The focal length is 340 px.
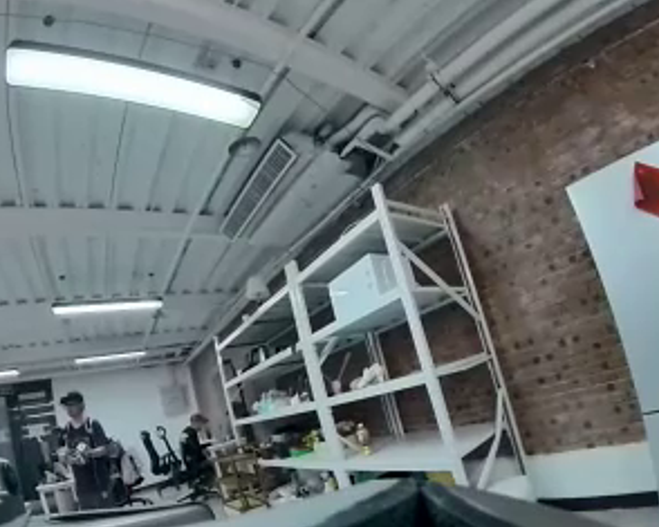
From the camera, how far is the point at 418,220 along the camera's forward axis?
1894 mm

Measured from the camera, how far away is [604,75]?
4.425ft

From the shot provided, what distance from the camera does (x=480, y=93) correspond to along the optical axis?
5.868ft

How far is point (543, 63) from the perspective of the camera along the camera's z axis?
1642 mm

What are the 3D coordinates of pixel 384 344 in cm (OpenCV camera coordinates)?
(41.4, 62.6, 254.4)

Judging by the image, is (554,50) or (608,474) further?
(554,50)

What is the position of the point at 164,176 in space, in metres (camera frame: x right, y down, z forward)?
(-1.316, -0.703, 2.689)

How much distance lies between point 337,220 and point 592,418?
2.549 metres

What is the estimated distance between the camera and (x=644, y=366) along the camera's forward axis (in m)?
0.724

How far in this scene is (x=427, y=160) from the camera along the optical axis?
2.333 m

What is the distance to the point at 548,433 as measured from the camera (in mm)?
1448

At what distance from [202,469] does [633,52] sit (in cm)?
627.0

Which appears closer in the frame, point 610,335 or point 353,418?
point 610,335

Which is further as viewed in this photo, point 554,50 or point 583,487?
point 554,50

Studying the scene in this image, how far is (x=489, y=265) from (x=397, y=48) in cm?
149.2

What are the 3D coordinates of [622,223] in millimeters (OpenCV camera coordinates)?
(926, -168, 834)

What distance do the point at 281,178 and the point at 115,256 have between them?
229.2cm

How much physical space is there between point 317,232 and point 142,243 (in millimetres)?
1857

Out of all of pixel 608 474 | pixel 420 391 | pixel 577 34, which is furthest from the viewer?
pixel 420 391

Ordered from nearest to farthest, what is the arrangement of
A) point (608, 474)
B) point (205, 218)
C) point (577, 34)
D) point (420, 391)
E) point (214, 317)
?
1. point (608, 474)
2. point (577, 34)
3. point (420, 391)
4. point (205, 218)
5. point (214, 317)

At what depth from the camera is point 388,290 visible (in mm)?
1772

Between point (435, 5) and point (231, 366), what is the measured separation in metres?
4.124

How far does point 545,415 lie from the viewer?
4.833 ft
